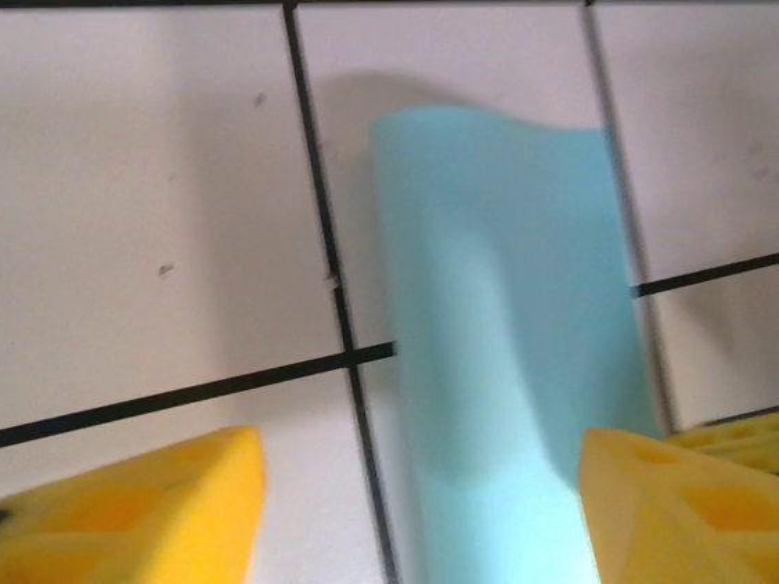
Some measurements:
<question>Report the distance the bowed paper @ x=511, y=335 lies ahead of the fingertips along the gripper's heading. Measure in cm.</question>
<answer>6.6 centimetres</answer>
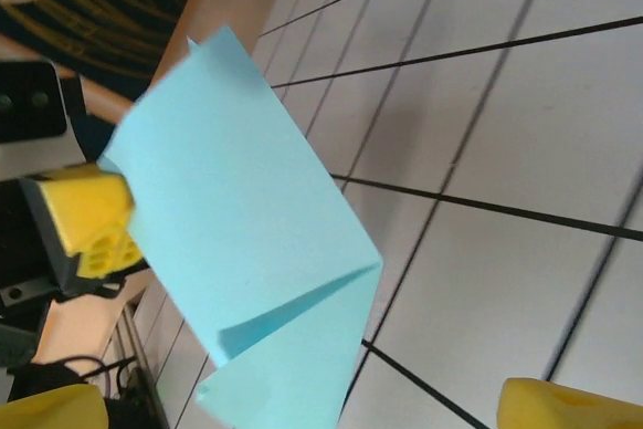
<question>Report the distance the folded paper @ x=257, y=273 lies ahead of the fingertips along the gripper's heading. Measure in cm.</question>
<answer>7.4 centimetres</answer>
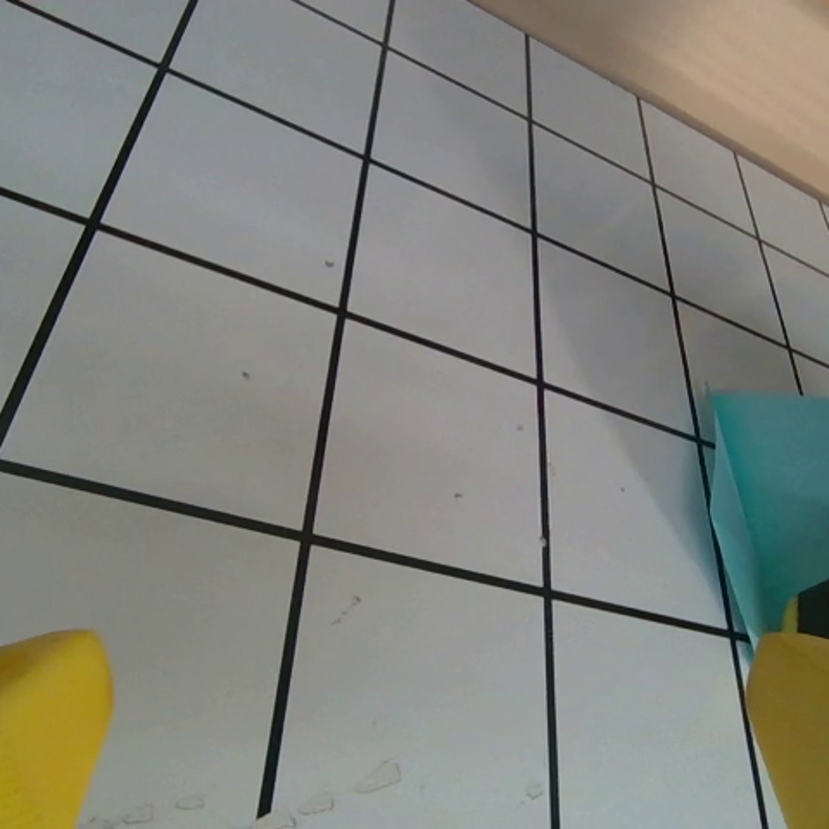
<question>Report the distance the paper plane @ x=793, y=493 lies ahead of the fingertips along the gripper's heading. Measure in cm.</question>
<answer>21.3 centimetres</answer>
